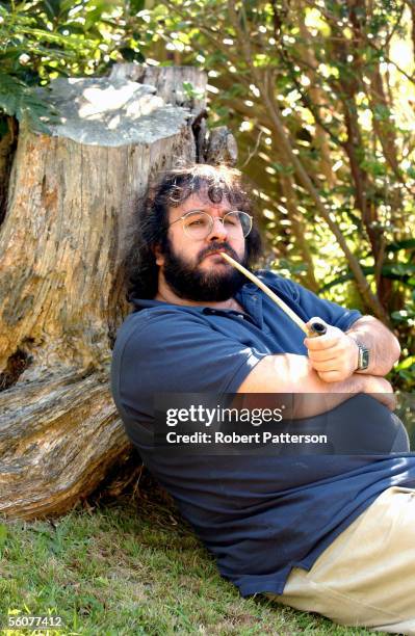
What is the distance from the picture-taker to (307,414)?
282cm

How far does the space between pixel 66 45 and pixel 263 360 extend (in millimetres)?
1867

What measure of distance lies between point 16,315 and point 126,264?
1.46 feet

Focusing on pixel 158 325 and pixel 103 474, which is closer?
pixel 158 325

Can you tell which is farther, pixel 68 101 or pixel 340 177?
pixel 340 177

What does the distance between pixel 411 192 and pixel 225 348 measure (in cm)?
266

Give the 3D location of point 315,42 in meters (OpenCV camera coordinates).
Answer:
(0.57, -1.45, 4.89)

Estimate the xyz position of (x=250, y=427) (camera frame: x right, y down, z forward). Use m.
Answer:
(0.13, 0.33, 2.82)

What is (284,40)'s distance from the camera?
5.02m

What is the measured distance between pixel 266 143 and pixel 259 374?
3.18 metres

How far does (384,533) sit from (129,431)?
34.8 inches

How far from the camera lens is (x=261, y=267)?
4410mm

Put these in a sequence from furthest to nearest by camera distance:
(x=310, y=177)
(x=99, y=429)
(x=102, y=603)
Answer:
(x=310, y=177)
(x=99, y=429)
(x=102, y=603)

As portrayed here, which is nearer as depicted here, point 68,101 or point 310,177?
point 68,101

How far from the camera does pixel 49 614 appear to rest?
2.53m

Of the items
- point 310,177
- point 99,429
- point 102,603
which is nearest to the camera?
point 102,603

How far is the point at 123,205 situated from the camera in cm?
351

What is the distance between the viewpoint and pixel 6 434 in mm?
3178

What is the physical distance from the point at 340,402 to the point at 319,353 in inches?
9.3

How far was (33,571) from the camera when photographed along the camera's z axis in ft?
9.08

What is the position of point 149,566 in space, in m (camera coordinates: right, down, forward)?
(-0.19, 0.80, 3.01)

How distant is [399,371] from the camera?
4574mm

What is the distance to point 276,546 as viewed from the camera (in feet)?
9.13
